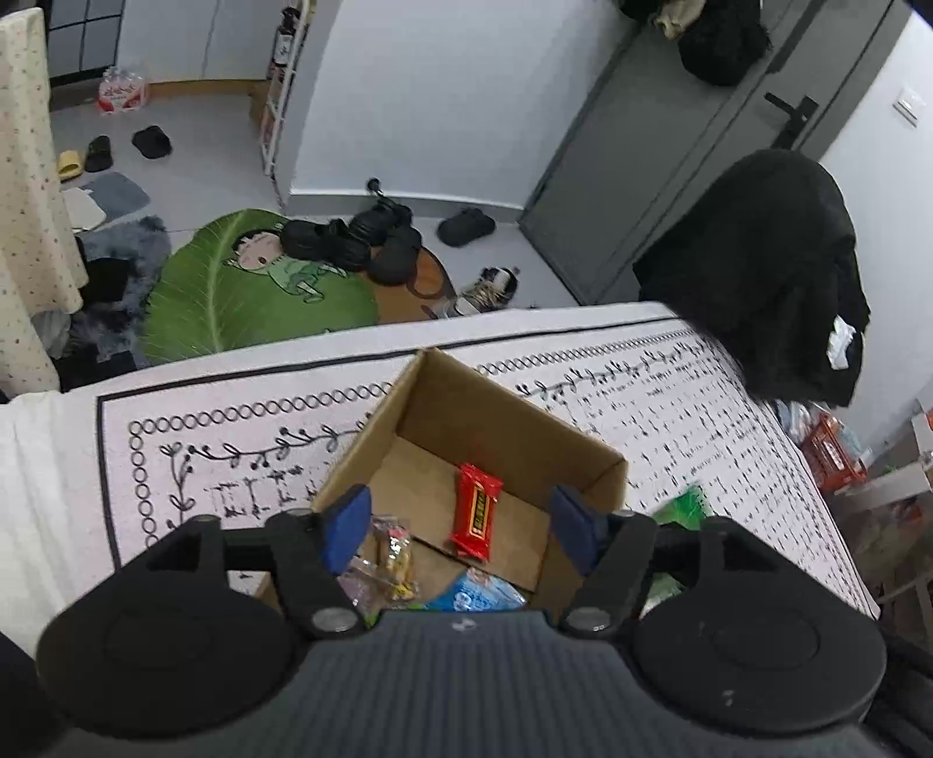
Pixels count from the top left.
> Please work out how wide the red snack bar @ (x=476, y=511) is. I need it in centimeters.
2.7
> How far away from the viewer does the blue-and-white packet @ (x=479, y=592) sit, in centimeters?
25.5
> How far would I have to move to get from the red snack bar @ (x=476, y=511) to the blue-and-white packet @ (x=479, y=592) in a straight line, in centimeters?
5.9
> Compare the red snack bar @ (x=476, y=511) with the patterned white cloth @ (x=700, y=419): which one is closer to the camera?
red snack bar
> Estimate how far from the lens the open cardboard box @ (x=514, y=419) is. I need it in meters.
0.276
